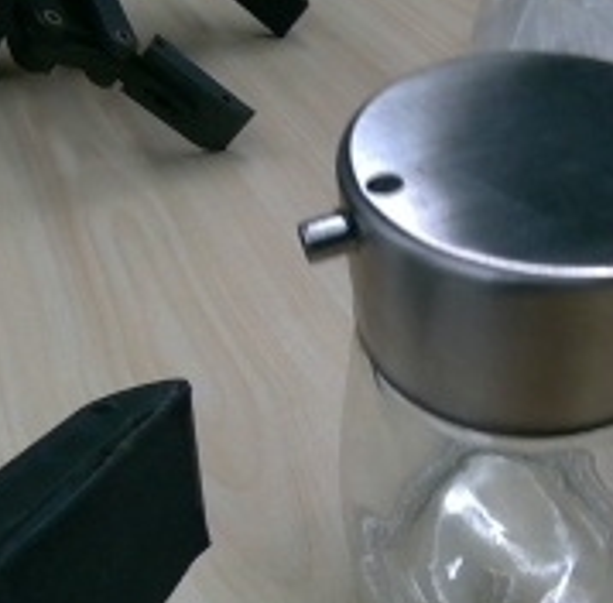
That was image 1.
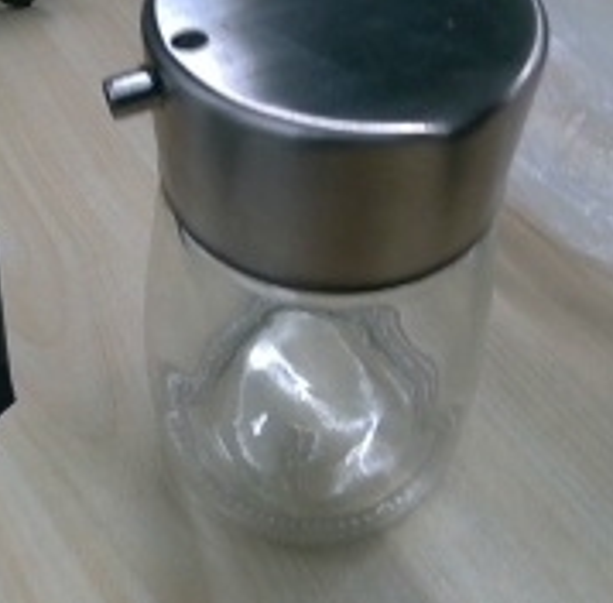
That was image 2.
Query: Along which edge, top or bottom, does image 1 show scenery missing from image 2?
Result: top
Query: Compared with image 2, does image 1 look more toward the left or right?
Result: left
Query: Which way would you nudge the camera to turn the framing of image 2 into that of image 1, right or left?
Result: left
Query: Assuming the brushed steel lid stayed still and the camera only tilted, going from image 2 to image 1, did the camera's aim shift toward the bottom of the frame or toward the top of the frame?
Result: toward the top of the frame
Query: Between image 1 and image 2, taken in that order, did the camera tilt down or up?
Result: down
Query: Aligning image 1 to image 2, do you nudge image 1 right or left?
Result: left
